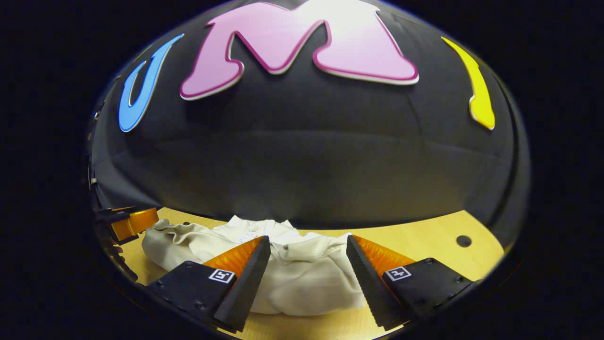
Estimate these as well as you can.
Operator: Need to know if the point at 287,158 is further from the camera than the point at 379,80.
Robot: Yes
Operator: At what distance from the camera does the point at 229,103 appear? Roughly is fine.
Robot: 179mm, roughly.
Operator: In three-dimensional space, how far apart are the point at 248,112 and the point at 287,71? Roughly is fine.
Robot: Roughly 84mm.
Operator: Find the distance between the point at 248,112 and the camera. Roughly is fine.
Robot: Roughly 188mm.
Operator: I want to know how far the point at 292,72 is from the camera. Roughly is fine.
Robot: It's roughly 155mm from the lens.
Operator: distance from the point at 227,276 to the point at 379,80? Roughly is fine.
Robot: It comes to 270mm.
